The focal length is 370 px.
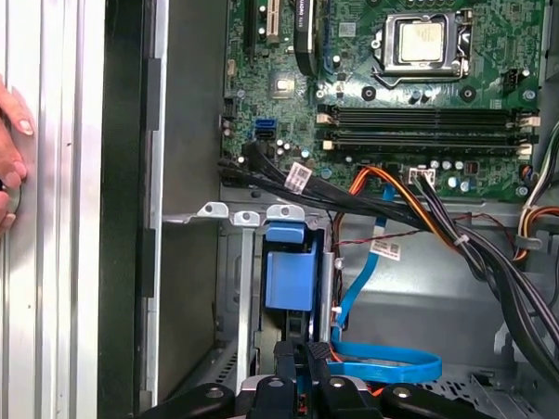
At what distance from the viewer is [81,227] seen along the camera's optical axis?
366 mm

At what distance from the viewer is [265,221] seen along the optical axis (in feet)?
0.561

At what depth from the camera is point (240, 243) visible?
13.11 inches

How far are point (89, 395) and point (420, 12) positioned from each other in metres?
0.467

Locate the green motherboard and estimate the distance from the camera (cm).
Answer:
(398, 92), 29.7 cm

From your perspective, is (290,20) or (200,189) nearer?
(200,189)

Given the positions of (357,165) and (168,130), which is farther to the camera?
(357,165)

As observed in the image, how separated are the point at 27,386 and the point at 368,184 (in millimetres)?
402

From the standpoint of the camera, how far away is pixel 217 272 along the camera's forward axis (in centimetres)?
33.4

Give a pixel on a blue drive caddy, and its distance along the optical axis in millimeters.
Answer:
(293, 278), 170 millimeters

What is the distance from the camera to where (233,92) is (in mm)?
317

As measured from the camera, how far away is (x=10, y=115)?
0.359 meters

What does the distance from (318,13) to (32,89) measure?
304mm

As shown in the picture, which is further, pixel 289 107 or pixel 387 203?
pixel 289 107

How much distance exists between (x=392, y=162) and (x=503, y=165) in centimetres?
8.6

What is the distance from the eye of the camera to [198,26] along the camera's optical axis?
247mm

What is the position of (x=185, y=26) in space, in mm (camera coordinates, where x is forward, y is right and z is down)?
(220, -56, -110)

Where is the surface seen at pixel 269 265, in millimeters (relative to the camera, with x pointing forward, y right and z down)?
(170, -5, 26)

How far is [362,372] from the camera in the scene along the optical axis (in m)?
0.165
